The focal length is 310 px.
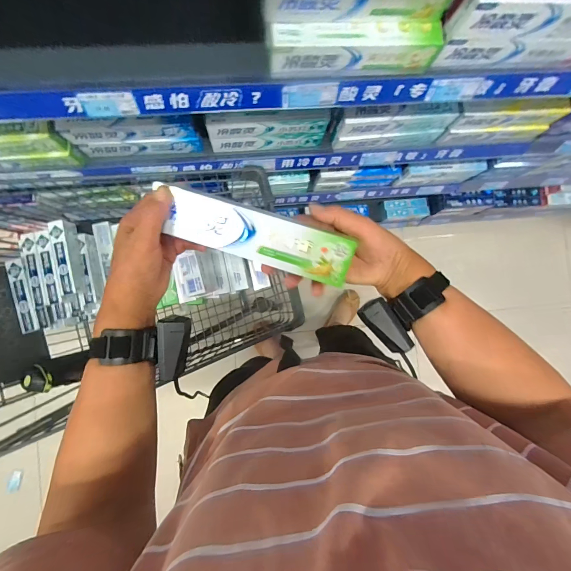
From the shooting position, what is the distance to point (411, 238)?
180.5cm

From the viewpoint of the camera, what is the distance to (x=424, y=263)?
1.187ft

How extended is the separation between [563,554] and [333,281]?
237mm

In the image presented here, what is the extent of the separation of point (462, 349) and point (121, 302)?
1.182ft

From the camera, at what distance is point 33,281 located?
678 mm

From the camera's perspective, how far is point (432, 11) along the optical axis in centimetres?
38.6

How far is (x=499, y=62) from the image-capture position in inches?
17.49

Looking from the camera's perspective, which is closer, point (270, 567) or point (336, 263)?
point (270, 567)

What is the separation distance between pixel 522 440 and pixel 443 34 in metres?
0.481

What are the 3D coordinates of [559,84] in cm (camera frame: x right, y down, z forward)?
(43.9, -32.3, 49.2)

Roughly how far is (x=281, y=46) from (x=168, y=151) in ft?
1.095

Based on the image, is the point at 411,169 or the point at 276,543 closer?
the point at 276,543

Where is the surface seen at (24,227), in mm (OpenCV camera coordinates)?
(-575, -129, 676)

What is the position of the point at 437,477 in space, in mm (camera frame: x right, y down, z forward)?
(91, 115, 184)

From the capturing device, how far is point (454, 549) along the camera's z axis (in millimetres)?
149

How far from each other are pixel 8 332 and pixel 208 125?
605 millimetres

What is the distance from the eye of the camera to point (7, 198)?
621 mm

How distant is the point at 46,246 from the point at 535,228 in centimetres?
199.0

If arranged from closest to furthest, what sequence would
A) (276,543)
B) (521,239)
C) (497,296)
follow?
(276,543), (521,239), (497,296)

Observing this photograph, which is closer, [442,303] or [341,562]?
[341,562]

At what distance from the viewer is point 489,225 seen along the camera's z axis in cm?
169.9

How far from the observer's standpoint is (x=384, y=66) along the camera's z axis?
0.431 metres

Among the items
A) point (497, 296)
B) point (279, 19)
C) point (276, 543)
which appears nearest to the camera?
point (276, 543)
